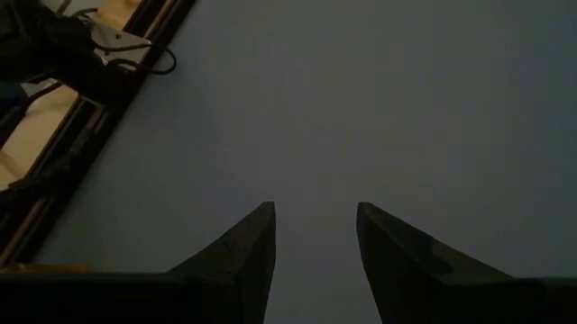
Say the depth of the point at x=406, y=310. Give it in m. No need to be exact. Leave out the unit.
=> 0.07
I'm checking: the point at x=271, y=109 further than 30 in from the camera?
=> No
